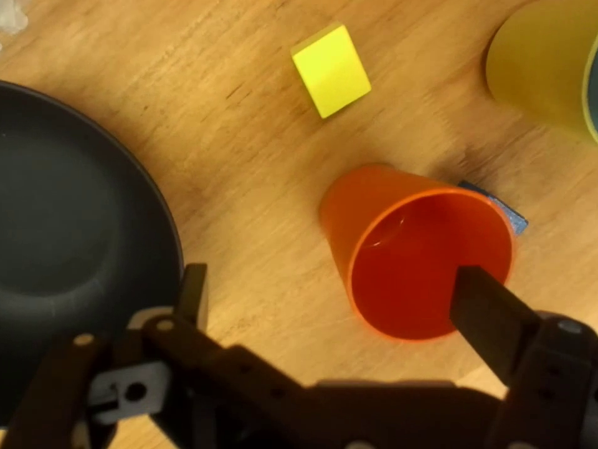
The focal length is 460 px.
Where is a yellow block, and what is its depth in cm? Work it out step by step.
Position in the image: (325, 57)
Edge pixels: (314, 35), (349, 103)
Apparent size = √((349 - 314)² + (103 - 35)²) = 76 px
Real size ≈ 3.6 cm
Distance = focal length · real size / apparent size = 460 · 3.6 / 76 = 21.8 cm
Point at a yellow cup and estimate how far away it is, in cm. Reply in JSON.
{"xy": [547, 41], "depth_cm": 20.2}
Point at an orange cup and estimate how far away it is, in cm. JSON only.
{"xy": [411, 226], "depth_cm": 27.6}
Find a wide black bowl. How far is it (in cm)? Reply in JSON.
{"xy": [12, 245], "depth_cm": 26.1}
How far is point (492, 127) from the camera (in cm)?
26.9
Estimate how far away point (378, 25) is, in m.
0.241
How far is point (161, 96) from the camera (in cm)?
24.2
